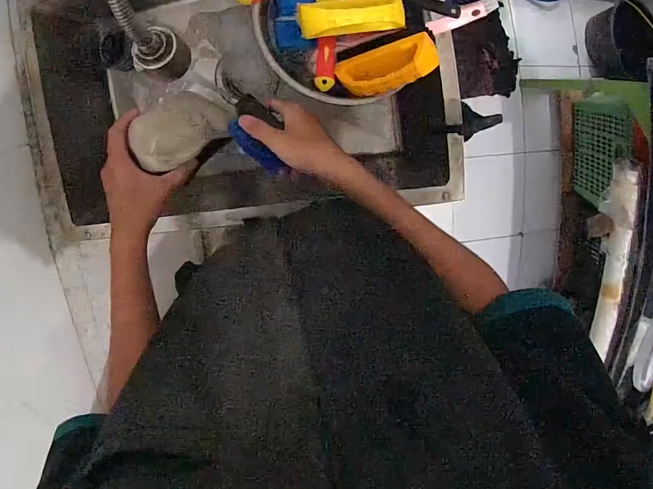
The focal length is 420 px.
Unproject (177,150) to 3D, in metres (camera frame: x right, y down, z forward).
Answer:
(-0.166, -0.107, 0.445)

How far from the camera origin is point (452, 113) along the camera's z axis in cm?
51.8

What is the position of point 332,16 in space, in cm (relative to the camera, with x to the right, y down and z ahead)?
(1.9, -22.7, 38.4)

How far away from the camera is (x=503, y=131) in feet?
4.199

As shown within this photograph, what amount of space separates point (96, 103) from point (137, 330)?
1.413 ft

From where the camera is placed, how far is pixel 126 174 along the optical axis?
42.1 cm

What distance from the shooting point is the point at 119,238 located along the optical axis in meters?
0.424

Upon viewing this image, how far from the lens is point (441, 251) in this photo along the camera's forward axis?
1.244 feet

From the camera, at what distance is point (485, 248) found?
1.420 metres

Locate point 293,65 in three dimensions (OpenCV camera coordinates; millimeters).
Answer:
(-31, -211, 467)

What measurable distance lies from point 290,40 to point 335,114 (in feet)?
1.130

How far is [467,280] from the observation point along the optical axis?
0.371 meters

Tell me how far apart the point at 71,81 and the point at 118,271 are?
0.380m

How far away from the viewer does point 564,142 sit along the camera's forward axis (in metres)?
1.256

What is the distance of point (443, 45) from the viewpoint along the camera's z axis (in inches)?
19.12
